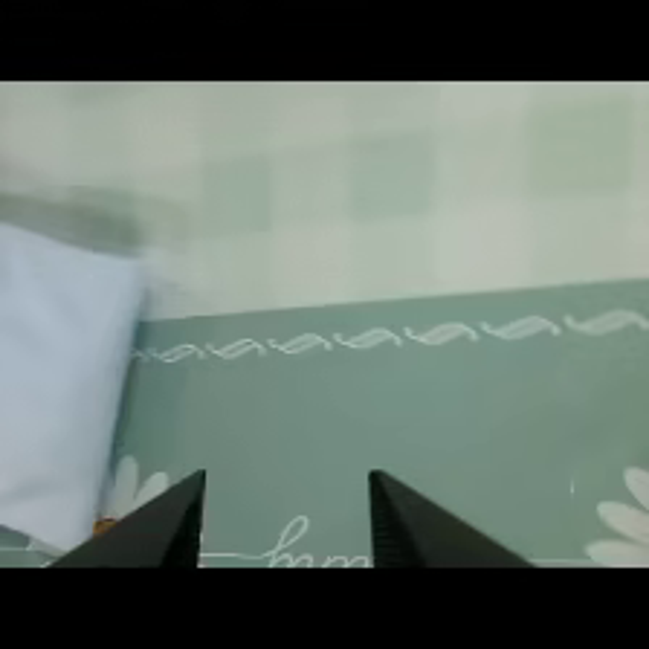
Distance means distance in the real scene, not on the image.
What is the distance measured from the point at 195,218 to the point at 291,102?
0.249 ft

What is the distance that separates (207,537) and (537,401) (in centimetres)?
19.3

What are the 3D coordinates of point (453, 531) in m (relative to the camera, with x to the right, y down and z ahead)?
(0.038, 0.038, 0.149)

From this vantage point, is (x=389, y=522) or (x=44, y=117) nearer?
(x=389, y=522)

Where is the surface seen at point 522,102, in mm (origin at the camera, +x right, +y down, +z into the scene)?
(105, -112, 290)

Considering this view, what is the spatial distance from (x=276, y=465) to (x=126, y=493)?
100mm

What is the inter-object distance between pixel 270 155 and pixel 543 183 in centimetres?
12.9

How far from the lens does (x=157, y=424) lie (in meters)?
0.378

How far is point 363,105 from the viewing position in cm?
31.3

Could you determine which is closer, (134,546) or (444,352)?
(134,546)

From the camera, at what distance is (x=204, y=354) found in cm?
36.1

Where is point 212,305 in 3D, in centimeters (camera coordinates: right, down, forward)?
(-3.7, -2.9, 35.5)

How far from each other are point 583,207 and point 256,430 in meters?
0.191

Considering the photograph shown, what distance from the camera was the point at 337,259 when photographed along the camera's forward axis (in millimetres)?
329

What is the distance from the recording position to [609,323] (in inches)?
11.51

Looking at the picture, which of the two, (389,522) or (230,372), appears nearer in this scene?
(389,522)

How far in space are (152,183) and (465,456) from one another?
0.702 feet

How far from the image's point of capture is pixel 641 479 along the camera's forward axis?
0.295 m

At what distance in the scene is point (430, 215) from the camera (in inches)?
12.26

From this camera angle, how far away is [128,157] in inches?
14.03

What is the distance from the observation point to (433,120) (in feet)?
0.996
